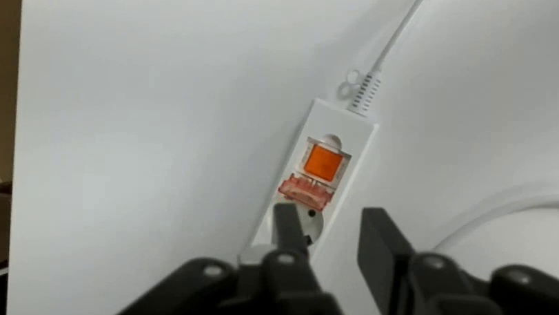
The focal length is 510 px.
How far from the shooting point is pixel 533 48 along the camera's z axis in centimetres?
35.3

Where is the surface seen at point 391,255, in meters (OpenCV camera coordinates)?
(0.031, 0.028, 0.144)

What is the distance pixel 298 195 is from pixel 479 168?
126 millimetres

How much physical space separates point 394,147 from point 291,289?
279 mm

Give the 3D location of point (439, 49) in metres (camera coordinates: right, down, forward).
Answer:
(0.110, -0.074, 0.365)

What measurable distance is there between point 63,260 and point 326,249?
0.796 ft

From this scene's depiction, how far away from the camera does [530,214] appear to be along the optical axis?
0.360m

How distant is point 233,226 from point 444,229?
0.161m

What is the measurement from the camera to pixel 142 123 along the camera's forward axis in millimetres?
421

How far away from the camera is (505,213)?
0.362 metres

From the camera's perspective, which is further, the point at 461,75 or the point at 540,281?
the point at 461,75

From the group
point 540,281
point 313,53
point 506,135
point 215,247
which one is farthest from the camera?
point 215,247

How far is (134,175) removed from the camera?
426 millimetres

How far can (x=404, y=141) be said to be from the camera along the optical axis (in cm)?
37.4

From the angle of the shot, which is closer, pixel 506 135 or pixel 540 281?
pixel 540 281

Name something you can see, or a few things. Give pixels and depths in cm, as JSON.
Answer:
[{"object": "switch", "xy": [322, 161], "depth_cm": 36.7}]

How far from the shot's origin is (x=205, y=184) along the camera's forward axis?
41.2cm

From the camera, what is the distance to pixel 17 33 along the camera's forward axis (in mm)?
902
